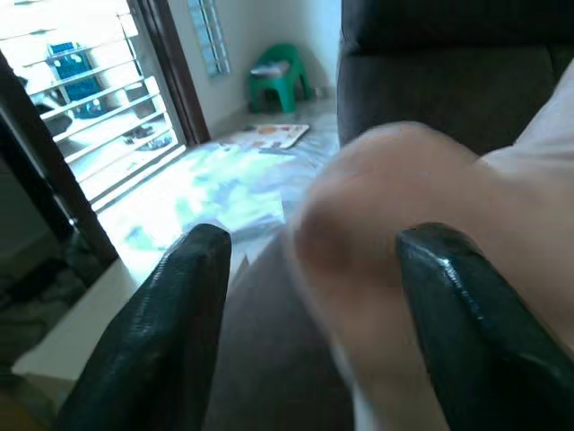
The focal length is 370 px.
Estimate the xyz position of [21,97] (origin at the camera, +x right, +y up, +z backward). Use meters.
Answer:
(-0.620, 0.265, -0.846)

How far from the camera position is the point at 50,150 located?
87.7 cm

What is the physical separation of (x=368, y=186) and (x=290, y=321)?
0.265 meters

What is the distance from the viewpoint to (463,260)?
0.073m

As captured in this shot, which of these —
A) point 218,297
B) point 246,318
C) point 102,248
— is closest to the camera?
point 218,297

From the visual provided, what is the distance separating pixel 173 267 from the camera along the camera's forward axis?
73 mm

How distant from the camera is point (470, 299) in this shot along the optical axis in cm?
6.5

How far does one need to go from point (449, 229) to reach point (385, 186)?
2.8 cm

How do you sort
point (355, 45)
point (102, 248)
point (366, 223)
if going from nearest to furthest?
1. point (366, 223)
2. point (355, 45)
3. point (102, 248)

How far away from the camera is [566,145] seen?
16.0 centimetres

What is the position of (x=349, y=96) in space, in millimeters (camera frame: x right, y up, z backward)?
(98, 180, -567)

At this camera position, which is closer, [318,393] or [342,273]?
[342,273]

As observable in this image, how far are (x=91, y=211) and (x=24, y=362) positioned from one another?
36.0 cm

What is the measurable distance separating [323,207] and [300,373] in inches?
9.41

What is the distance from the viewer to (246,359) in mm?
318

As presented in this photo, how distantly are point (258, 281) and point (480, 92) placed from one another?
373 millimetres

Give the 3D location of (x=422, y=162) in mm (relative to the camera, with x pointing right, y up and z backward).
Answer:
(45, 16, -119)

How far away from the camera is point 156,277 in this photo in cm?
7.1

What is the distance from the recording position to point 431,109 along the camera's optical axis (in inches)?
19.39

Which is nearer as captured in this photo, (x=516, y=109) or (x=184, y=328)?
(x=184, y=328)

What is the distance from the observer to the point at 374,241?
10.6 centimetres

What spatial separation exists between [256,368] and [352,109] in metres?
0.408

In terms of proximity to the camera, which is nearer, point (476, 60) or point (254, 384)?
point (254, 384)
